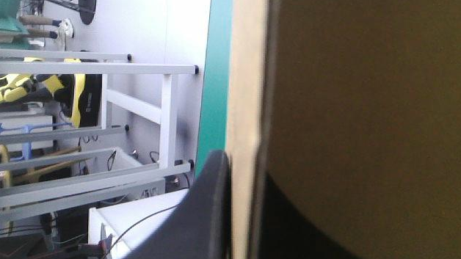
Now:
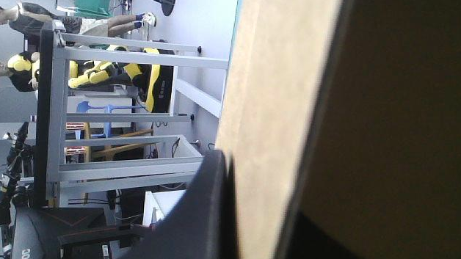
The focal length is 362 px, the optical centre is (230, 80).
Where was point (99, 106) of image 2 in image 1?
[15, 127]
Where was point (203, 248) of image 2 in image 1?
on the gripper
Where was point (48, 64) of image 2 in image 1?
out of view
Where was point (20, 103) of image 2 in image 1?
out of view
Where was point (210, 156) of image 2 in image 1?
on the gripper
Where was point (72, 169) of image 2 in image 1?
[1, 196]
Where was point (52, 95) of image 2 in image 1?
out of view
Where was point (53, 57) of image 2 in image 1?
out of view
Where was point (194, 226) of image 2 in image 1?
on the gripper
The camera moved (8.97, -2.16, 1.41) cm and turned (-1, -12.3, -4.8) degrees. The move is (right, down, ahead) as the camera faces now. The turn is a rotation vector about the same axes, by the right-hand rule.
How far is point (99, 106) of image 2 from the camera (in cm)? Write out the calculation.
Same point in image 1: (15, 127)
Lens distortion: small
With the camera's turn undone = (15, 127) rotated by (1, 12.3, 4.8) degrees = (107, 103)
Parallax in x = 107 - 99 = 8 px, too small to triangulate
Depth ~ 361.0 cm
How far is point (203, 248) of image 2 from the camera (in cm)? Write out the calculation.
Same point in image 1: it moves with the camera, so can't triangulate
Depth ~ 6.6 cm
